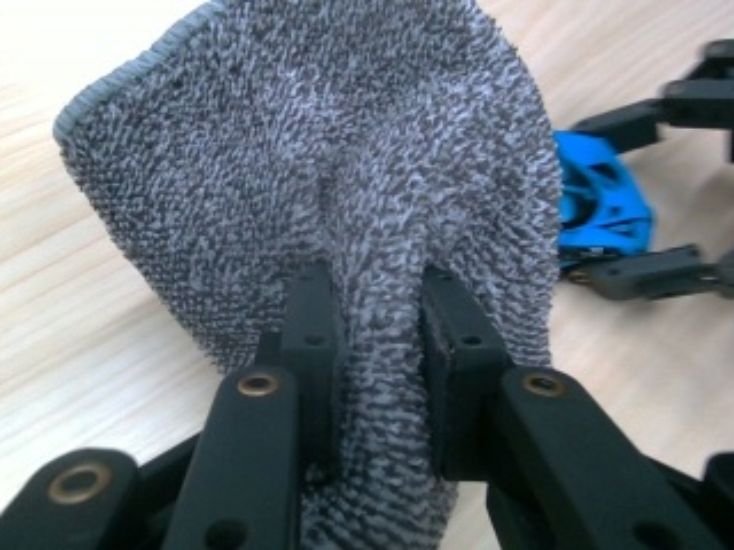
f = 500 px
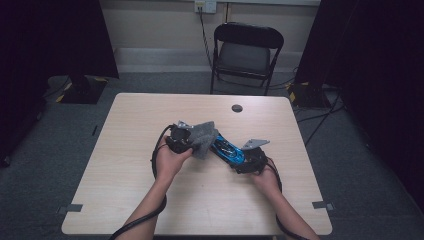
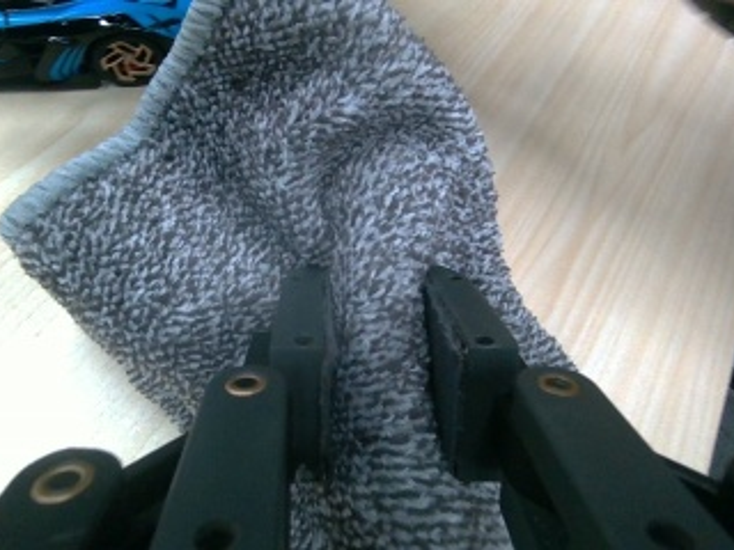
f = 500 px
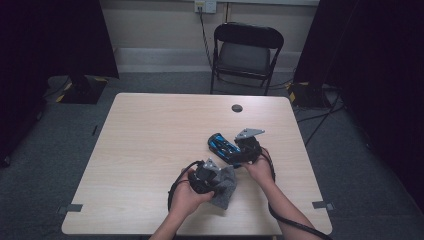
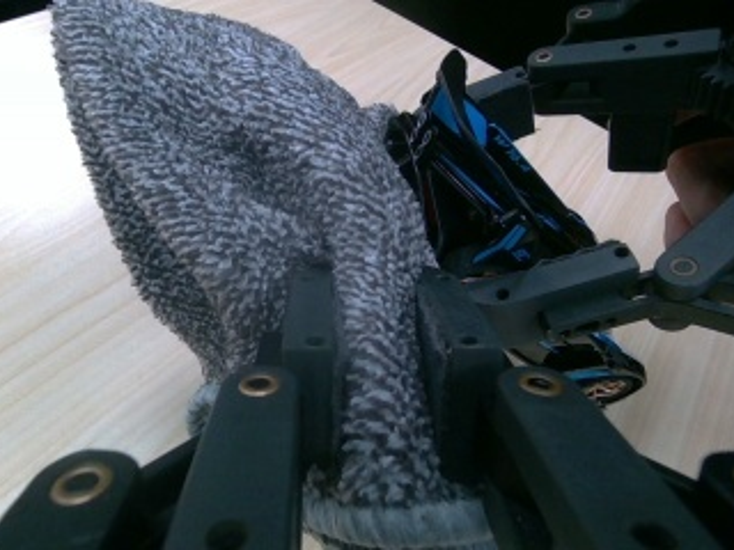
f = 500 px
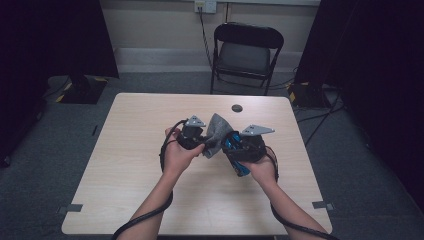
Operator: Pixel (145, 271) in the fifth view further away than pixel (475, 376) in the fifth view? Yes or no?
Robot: Yes.
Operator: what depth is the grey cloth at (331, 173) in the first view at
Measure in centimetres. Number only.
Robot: 10.0
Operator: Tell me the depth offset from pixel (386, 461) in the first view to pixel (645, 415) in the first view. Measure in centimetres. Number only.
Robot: 12.6
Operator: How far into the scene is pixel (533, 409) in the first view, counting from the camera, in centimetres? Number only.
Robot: 6.4
